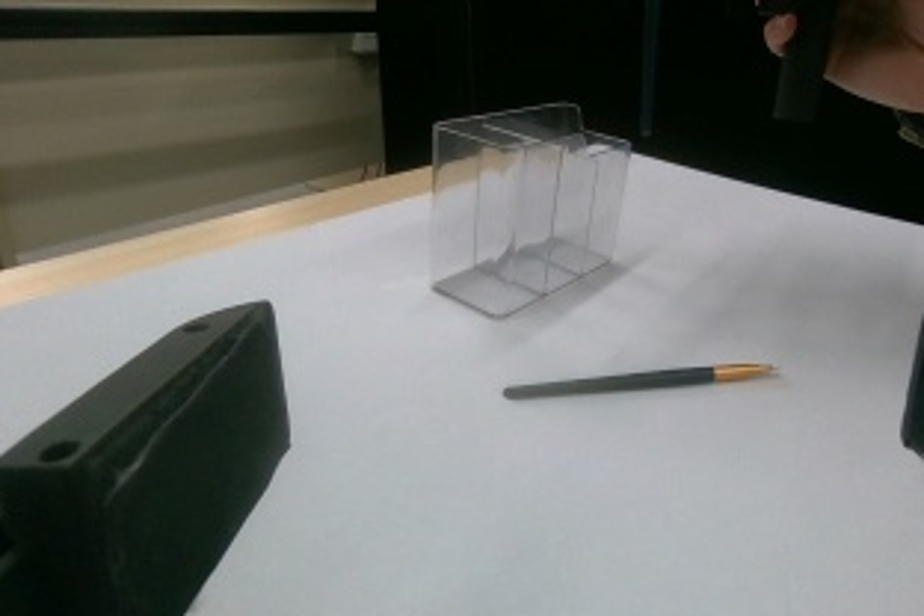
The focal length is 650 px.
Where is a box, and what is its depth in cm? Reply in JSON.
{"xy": [534, 208], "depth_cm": 35.5}
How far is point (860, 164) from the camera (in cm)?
94.5
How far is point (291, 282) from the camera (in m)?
0.39
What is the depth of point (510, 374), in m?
0.32
